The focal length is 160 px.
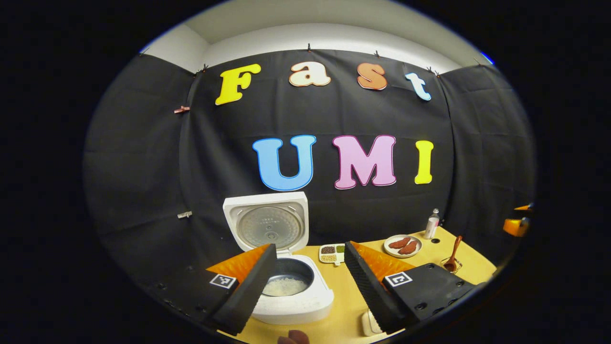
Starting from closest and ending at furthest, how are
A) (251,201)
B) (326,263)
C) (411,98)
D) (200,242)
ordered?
(251,201)
(326,263)
(411,98)
(200,242)

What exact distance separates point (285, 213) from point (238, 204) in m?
0.131

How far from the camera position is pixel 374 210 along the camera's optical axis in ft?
2.481

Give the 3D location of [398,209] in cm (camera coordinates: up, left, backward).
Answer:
(-21.9, -52.7, -75.3)

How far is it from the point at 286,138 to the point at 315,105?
25.4cm

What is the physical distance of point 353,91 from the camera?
69.5 centimetres

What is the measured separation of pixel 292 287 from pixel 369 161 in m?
0.726

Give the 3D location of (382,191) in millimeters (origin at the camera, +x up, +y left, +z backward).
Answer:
(-93, -404, -748)

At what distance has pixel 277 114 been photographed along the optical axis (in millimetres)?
722

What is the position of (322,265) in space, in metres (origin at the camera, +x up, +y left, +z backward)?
(-0.448, -0.069, -0.572)

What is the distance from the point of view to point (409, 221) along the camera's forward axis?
0.758 metres

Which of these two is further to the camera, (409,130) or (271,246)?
(409,130)

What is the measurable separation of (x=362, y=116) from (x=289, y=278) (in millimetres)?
891

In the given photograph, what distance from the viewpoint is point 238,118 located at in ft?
2.364

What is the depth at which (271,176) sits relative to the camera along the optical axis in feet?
2.484

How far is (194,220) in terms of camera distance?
0.744m

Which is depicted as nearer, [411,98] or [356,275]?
[356,275]

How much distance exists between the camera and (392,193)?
745 millimetres

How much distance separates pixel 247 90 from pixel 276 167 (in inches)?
21.63

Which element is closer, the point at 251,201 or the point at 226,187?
the point at 251,201

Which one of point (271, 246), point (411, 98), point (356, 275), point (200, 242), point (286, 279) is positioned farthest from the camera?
point (200, 242)

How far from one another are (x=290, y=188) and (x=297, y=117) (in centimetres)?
41.6

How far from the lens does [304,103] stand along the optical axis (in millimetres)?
716
